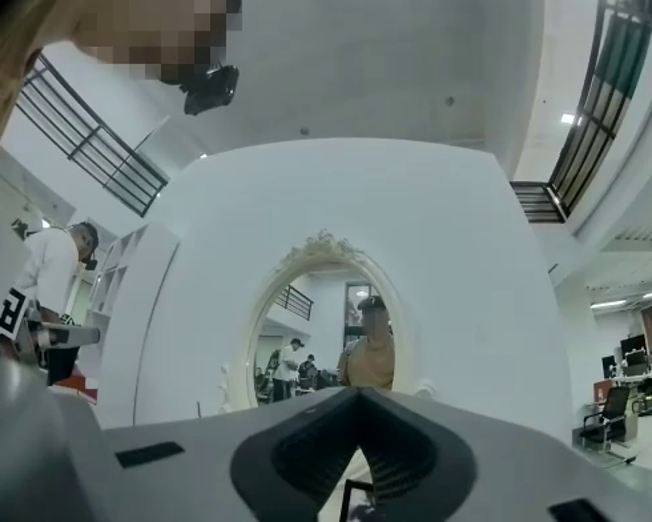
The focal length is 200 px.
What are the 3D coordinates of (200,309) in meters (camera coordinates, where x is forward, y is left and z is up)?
(0.790, 0.536, -0.190)

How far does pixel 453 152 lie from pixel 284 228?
845 millimetres

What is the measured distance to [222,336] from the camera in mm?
671

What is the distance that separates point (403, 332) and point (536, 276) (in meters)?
0.447

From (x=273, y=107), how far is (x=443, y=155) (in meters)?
4.926

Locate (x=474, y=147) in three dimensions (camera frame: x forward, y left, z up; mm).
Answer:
(3528, -3196, 2716)

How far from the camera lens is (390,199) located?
2.367ft

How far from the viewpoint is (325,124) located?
436.7cm

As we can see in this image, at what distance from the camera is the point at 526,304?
367 millimetres

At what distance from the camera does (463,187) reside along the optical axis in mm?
646

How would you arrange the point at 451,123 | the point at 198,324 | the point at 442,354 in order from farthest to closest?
the point at 451,123, the point at 198,324, the point at 442,354

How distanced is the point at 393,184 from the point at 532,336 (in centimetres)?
71.2

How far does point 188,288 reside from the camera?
904 millimetres

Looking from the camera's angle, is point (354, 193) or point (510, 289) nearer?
point (510, 289)

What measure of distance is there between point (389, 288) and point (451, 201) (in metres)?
0.420

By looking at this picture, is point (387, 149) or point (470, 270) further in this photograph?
point (387, 149)

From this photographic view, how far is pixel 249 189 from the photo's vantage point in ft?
3.834

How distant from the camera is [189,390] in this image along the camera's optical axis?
0.610m

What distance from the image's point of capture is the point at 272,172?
118.6 centimetres

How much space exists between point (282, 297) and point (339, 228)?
31.8 centimetres

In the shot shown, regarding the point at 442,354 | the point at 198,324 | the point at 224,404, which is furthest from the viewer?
the point at 198,324

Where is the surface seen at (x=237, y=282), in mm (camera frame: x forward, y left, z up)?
(774, 347, -80)

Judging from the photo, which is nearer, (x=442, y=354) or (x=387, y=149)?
(x=442, y=354)
